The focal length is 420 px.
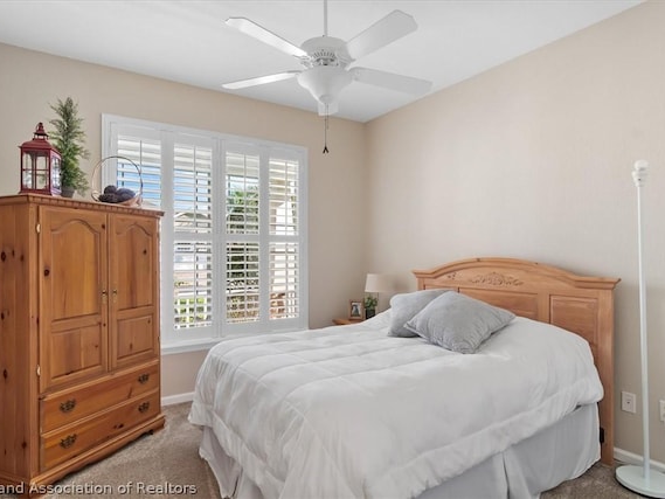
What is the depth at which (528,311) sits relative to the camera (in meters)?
3.00

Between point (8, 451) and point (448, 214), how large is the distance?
11.7ft

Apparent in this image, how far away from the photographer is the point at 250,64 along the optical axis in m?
3.28

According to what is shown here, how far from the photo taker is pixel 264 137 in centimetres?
409

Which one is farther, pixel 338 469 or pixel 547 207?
pixel 547 207

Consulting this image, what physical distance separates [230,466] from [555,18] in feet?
11.0

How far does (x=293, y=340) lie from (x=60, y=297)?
1.40 m

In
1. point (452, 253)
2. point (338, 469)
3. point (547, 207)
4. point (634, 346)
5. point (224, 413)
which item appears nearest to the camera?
point (338, 469)

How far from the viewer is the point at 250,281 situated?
400 centimetres

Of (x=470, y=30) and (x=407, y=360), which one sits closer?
(x=407, y=360)

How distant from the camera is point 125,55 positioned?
3.12 metres

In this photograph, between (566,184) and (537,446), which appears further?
(566,184)

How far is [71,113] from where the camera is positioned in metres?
2.62

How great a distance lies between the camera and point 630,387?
8.60 feet

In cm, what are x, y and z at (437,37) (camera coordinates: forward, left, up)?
(291, -73, 147)

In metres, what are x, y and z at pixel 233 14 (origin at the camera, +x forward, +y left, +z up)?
(2.60, 0.63, 1.48)

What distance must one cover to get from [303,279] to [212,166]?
146 cm

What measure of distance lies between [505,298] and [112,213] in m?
2.85

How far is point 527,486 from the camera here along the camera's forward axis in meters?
2.11

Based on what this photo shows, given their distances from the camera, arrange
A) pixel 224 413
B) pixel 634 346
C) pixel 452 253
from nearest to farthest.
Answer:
pixel 224 413, pixel 634 346, pixel 452 253

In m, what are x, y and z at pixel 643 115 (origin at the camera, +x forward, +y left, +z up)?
(2.59, -1.90, 0.82)

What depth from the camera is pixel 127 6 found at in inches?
98.5

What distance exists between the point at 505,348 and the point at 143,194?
2.95m
